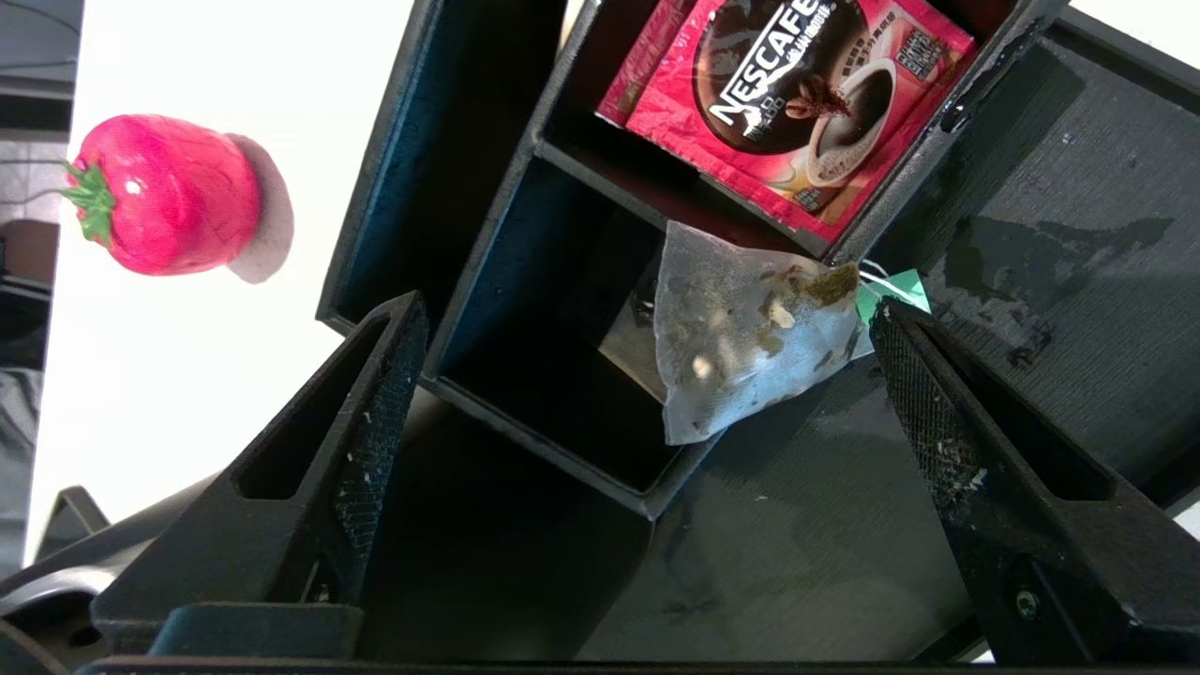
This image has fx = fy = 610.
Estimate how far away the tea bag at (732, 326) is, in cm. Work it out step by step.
Physical size ≈ 4.6 cm
Endpoints: (654, 336), (857, 312)
Size in the image = √((857 - 654)² + (336 - 312)²) = 204 px
Depth = focal length · physical size / size in the image = 610 · 4.6 / 204 = 13.8 cm
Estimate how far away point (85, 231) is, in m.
0.267
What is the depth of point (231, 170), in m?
0.281
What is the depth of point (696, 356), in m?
0.136
